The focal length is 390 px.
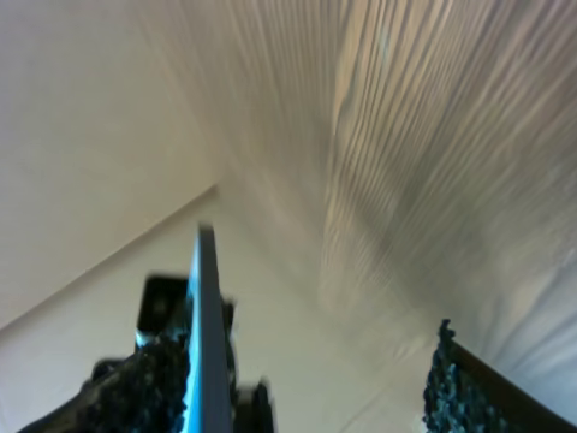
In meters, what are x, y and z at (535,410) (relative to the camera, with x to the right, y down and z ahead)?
(0.039, 0.030, 0.058)

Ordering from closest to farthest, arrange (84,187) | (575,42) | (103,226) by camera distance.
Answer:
(575,42), (84,187), (103,226)

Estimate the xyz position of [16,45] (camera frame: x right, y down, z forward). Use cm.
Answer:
(-31.6, -20.0, 47.0)

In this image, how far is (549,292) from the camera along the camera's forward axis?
0.671ft

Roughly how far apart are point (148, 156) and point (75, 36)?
266 millimetres

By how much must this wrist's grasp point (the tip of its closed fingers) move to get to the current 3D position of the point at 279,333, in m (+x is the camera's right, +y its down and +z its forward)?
(-0.025, 0.230, 0.791)

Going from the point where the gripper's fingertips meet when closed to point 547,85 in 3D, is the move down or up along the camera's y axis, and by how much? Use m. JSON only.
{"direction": "up", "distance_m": 0.082}

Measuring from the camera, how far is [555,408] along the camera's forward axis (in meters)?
0.282

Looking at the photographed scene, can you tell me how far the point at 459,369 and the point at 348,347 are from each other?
0.831 meters

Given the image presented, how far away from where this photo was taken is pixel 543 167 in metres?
0.158

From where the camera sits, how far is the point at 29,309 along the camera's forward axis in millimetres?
851

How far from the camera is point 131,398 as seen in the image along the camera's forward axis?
2.70 inches

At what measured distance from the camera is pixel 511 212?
0.190 m

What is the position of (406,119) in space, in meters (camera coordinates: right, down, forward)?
(0.066, -0.054, 0.212)

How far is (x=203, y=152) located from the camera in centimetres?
80.5

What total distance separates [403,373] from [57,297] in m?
0.820

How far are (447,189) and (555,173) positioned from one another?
7.0cm

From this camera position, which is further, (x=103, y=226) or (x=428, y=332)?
(x=103, y=226)

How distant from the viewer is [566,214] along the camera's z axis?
163mm

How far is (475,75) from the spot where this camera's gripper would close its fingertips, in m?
0.133

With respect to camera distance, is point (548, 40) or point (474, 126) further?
point (474, 126)

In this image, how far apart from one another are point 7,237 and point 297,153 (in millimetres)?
565

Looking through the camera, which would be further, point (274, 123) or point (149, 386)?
point (274, 123)

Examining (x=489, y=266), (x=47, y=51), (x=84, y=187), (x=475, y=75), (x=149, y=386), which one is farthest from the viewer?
(x=84, y=187)

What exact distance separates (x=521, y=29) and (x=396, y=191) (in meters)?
0.149

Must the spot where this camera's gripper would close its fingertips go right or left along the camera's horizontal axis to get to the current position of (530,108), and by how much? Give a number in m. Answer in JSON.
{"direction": "right", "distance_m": 0.089}

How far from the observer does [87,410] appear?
0.204ft
